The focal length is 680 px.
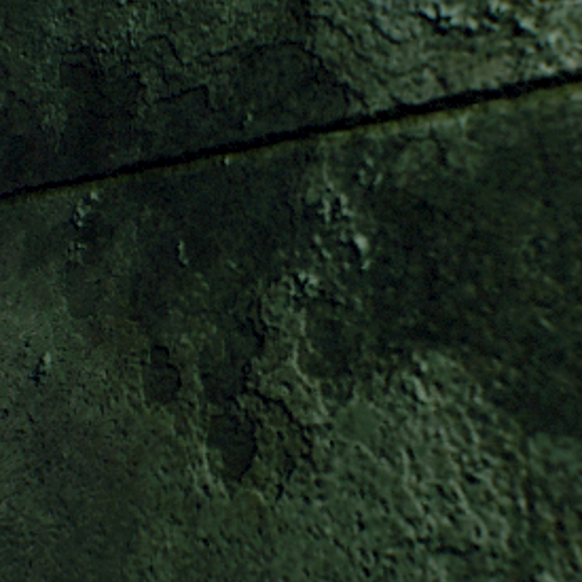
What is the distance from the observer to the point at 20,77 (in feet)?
3.37

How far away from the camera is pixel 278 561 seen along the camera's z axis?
0.63 meters

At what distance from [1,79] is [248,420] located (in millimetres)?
718

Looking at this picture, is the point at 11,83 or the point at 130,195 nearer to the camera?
the point at 130,195

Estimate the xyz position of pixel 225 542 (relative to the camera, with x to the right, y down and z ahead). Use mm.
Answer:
(-66, 252, 671)

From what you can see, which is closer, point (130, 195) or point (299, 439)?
point (299, 439)

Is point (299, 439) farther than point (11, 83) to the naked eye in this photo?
No

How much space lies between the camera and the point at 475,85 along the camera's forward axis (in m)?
0.63

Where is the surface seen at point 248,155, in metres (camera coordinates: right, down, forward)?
(-0.05, -0.15, 0.77)

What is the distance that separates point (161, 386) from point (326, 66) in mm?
397

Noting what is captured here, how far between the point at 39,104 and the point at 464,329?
2.40ft

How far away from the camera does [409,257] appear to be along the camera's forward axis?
0.64m

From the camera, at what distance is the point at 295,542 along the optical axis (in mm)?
630

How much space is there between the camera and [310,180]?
28.1 inches

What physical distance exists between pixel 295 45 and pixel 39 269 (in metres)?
0.48

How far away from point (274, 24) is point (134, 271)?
34 cm

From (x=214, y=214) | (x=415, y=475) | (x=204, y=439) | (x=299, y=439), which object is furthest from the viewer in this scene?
(x=214, y=214)

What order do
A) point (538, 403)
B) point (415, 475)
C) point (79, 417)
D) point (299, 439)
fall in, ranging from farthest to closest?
point (79, 417)
point (299, 439)
point (415, 475)
point (538, 403)

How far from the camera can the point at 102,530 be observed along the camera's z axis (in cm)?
76

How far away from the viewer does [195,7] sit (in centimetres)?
83

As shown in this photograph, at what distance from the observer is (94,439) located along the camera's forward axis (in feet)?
2.66

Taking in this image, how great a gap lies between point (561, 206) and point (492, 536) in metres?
0.27

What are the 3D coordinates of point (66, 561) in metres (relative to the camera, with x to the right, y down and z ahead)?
(-0.26, 0.32, 0.78)
